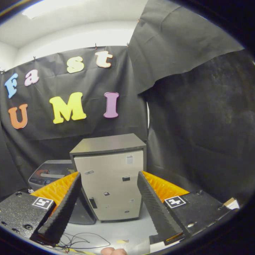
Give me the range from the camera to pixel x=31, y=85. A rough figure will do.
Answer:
Maybe 72 cm.
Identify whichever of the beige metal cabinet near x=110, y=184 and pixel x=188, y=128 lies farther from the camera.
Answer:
It's pixel x=188, y=128.
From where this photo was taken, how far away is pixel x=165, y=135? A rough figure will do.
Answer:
It's roughly 91 cm from the lens.
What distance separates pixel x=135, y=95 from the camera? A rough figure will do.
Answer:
It's about 98 cm away.
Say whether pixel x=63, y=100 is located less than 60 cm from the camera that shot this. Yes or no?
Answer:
no
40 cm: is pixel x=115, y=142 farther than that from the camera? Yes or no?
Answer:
yes
